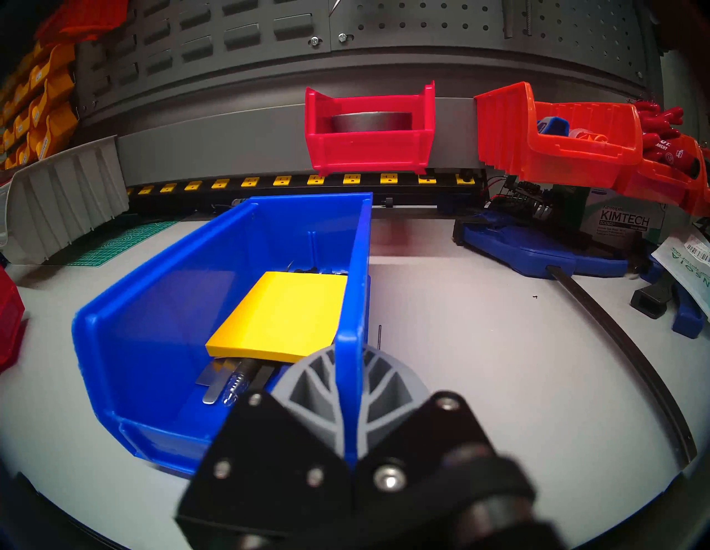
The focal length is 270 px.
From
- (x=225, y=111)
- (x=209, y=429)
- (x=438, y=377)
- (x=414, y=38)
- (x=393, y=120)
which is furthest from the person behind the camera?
(x=225, y=111)

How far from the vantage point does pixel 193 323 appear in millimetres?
143

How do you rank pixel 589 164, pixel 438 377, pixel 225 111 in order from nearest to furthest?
pixel 438 377
pixel 589 164
pixel 225 111

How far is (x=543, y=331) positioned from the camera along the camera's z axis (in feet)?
0.554

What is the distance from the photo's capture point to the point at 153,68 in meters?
0.333

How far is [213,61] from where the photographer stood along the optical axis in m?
0.324

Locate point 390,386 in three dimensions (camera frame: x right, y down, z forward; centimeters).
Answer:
(1.3, 3.6, 8.3)

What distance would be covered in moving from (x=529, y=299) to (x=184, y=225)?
492 millimetres

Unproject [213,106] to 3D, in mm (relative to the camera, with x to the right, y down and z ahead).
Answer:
(-200, -244, 361)

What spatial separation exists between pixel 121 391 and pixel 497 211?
1.336 ft

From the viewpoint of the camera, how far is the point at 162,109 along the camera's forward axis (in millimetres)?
372

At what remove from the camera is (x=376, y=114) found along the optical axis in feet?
0.731

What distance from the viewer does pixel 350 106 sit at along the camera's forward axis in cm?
30.4

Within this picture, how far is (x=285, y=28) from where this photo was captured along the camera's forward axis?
0.296 m

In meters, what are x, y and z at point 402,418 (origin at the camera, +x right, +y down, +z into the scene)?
(0.013, 0.038, 0.067)

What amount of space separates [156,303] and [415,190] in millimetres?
404

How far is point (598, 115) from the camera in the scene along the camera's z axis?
0.605ft

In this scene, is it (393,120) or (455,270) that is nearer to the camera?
(393,120)

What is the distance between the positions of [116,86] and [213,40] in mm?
208

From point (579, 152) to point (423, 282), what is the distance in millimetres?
155

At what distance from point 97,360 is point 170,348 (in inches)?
1.56

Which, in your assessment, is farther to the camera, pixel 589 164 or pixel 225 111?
pixel 225 111
